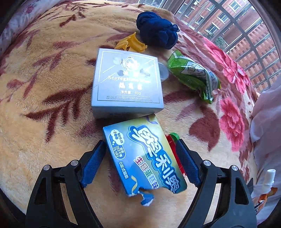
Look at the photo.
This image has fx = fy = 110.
The camera is separated from the grey box @ (126, 82) by 8.6 centimeters.
The camera is separated from point (210, 59) by 29.1 centimeters.
The camera is separated from the torn blue snack box @ (143, 154) by 8.7 centimeters.
The camera is separated from the yellow wrapper @ (132, 44) by 15.6 centimeters.
The camera is separated from the dark blue balled cloth @ (156, 30) by 15.0 centimeters.
